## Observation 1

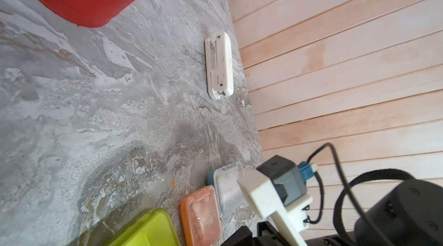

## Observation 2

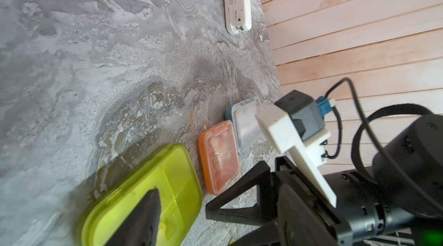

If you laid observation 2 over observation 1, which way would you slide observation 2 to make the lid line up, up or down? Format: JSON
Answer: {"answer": "down"}
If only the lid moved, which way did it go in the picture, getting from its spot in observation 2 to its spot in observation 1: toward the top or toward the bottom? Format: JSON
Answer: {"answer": "toward the bottom"}
